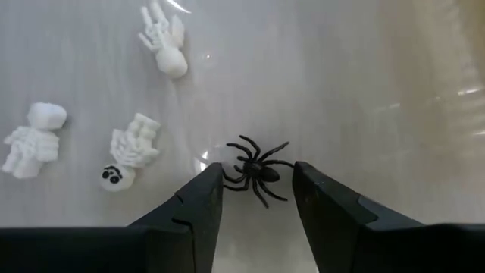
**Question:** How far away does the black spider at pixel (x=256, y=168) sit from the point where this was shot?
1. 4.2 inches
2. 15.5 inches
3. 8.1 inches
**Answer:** 1.

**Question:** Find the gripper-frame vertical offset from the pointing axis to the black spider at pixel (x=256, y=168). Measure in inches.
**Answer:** 0.2 inches up

